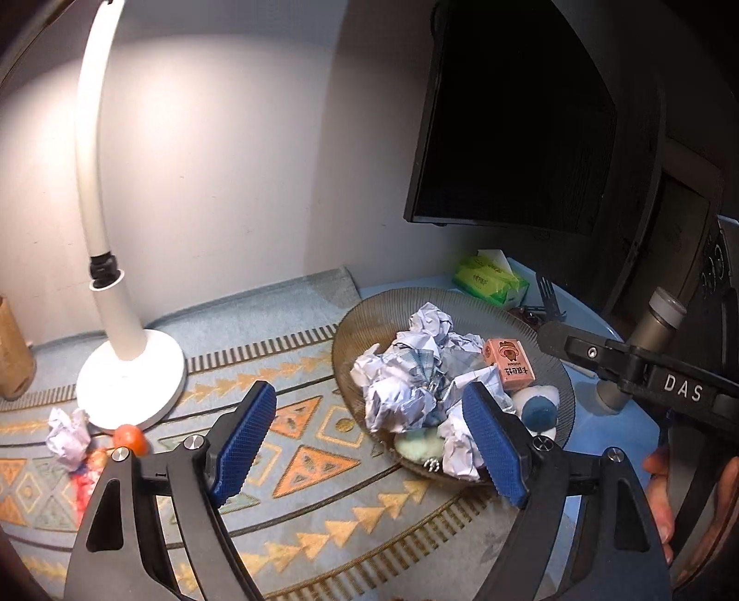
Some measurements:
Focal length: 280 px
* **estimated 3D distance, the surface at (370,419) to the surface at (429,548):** 13 cm
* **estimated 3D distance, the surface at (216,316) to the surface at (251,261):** 9 cm
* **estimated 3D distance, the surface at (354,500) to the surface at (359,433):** 7 cm
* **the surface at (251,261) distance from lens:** 37 cm
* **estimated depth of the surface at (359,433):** 27 cm
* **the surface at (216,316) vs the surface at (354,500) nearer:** The surface at (354,500)
